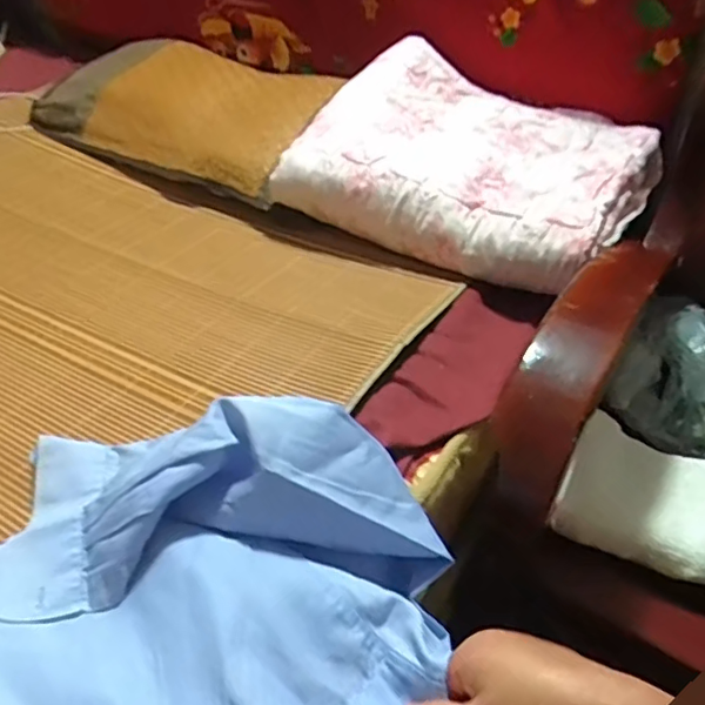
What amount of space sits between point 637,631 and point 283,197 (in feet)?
2.180

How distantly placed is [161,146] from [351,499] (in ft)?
2.568

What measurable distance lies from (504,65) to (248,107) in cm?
41.6

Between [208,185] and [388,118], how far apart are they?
287 mm

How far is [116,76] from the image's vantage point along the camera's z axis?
1179mm

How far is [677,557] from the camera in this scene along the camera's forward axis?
635mm

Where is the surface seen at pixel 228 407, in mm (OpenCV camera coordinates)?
(-98, 43, 524)

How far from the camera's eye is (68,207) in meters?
1.002

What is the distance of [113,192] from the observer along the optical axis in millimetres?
1040

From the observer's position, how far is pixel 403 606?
48.7 centimetres

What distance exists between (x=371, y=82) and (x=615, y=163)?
363 millimetres

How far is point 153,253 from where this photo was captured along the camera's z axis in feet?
2.937

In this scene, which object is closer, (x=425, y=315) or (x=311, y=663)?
(x=311, y=663)

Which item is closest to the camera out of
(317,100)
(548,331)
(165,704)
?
(165,704)

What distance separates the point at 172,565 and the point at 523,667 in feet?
0.821

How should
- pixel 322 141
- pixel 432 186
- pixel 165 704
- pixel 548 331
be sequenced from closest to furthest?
pixel 165 704 < pixel 548 331 < pixel 432 186 < pixel 322 141

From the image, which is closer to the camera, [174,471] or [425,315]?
[174,471]

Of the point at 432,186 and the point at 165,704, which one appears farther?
the point at 432,186

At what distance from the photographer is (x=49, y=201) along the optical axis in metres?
1.012

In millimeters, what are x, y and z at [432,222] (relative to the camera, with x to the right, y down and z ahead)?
(99, -160, 821)

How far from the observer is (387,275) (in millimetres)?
849

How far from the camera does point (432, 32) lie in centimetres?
110.8

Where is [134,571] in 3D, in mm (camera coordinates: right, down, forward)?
(-158, 159, 482)
